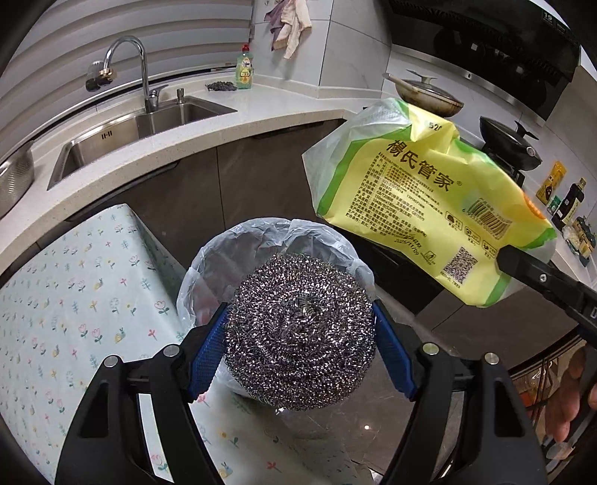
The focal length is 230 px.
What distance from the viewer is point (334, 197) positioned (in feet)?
0.438

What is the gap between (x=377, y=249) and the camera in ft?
3.288

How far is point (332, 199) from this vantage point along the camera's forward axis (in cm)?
13.4

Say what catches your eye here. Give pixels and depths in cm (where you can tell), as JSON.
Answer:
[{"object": "floral cloth", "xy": [67, 298]}, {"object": "sink", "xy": [130, 130], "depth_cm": 62.8}, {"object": "wrapper", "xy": [428, 208], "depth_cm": 11.9}, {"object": "steel wool scourer", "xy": [300, 331], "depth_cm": 9.4}, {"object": "trash bin", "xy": [209, 257], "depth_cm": 31.0}, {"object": "L-shaped counter", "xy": [261, 115], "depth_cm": 56.1}]

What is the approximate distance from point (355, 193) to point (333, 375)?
0.098m

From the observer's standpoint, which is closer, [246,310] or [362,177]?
[246,310]

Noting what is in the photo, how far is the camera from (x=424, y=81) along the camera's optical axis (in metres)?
0.666

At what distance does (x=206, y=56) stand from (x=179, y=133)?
69.9 centimetres

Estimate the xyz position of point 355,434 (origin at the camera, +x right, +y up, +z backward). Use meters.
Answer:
(0.229, -0.783, -0.669)

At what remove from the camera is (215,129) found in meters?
0.465

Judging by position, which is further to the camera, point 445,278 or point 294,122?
point 294,122

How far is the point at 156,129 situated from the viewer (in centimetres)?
68.9

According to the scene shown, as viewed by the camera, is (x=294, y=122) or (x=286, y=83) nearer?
(x=294, y=122)

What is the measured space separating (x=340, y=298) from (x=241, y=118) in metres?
0.582

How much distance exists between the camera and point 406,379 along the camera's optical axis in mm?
62

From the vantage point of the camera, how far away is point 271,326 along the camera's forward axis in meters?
0.095

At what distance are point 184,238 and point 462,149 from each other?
655 mm

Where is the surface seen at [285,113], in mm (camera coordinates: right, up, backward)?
(-42, 377, -597)
